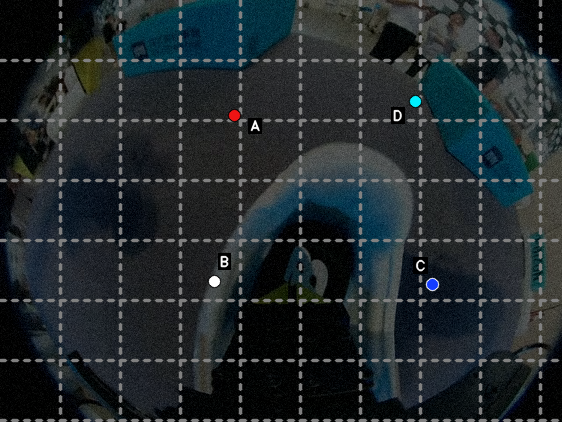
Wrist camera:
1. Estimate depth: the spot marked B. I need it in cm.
I'd say 6.8 cm.
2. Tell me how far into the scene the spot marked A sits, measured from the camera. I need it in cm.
Somewhere near 19.7 cm.
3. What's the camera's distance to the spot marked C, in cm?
Estimated at 16.7 cm.
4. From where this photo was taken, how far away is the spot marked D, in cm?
I'd estimate 29.6 cm.
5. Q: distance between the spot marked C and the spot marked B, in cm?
Approximately 23.2 cm.
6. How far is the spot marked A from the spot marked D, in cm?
Looks like 39.2 cm.
